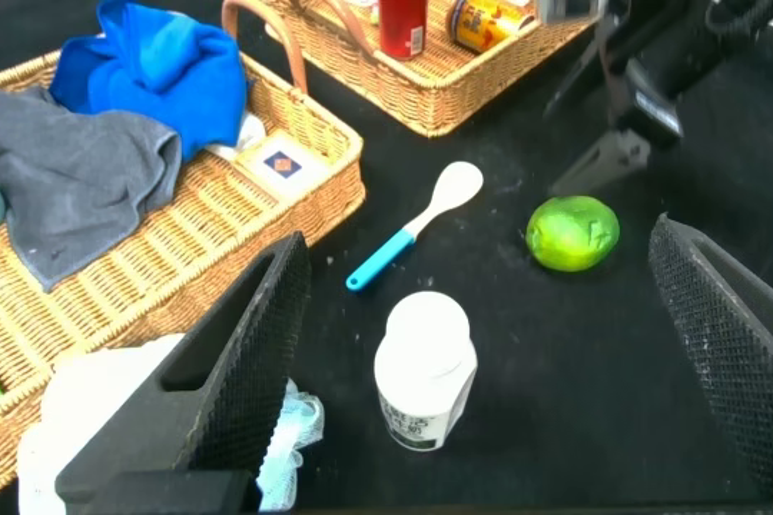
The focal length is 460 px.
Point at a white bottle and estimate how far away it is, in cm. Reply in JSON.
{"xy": [427, 355], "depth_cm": 21.7}
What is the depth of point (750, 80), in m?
0.591
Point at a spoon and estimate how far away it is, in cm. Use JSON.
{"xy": [458, 185], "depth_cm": 46.0}
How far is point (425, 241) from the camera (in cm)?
42.7
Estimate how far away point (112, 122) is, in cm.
41.2
